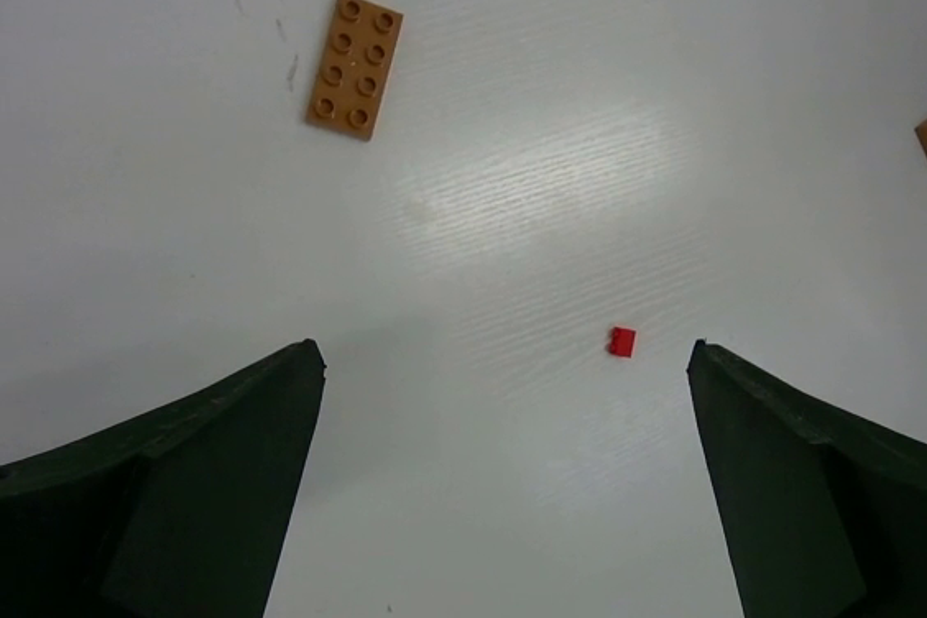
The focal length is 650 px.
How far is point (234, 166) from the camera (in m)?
0.301
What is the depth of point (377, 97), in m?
0.312
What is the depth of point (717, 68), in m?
0.379
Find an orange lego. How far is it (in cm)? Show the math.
Location: (364, 30)
Opposite edges: (337, 131), (371, 3)
Apparent size = sqrt((371 - 337)^2 + (131 - 3)^2) = 132 px
Real size ≈ 6.3 cm
Depth = focal length * real size / apparent size = 650 * 6.3 / 132 = 31.0 cm
